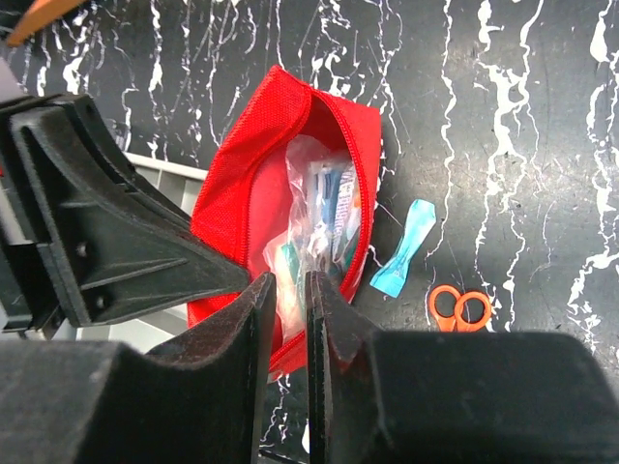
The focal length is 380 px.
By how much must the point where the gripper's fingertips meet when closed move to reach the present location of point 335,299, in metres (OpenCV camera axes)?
(0.015, 0.002, -0.040)

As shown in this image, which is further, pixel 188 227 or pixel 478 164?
pixel 478 164

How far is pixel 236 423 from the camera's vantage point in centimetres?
7.8

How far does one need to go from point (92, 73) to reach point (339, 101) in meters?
0.356

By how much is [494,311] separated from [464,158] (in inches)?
4.38

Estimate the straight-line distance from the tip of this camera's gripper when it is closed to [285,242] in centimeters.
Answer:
6.3

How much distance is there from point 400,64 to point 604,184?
161 mm

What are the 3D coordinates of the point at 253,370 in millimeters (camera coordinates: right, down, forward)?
(-15, 36, 101)

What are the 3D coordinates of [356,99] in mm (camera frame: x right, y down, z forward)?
(37, -108, 301)

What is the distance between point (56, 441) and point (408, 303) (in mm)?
279

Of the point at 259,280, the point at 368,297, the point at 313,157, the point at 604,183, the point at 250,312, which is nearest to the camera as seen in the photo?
the point at 250,312

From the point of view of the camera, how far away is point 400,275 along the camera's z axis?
29.0 cm

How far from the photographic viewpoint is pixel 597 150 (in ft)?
0.793

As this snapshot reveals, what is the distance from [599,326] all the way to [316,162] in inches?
8.31

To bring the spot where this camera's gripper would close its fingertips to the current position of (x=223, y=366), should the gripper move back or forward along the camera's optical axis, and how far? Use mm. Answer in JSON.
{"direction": "back", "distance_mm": 82}

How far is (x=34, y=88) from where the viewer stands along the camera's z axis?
0.450m

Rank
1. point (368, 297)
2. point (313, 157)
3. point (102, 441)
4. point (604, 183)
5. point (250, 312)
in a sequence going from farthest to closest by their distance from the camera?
point (368, 297)
point (604, 183)
point (313, 157)
point (250, 312)
point (102, 441)

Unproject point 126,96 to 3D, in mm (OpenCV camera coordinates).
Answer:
(-192, -146, 394)

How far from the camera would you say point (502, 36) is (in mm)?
261

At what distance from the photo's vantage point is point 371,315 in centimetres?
30.0

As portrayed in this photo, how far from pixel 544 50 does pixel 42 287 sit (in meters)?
0.323

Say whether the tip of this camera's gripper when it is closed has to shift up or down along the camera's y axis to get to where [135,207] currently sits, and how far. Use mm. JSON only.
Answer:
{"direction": "up", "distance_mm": 30}

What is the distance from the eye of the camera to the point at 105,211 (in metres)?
0.167

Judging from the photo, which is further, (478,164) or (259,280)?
(478,164)

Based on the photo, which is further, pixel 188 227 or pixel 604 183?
pixel 604 183

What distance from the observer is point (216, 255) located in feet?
0.625

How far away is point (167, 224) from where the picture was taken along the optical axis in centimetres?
18.1
